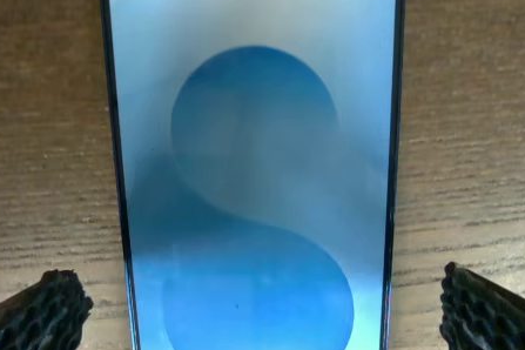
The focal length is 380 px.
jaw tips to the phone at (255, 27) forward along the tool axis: 3.3 centimetres
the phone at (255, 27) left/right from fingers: 0.2 centimetres left
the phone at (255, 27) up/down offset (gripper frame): 5.8 centimetres up
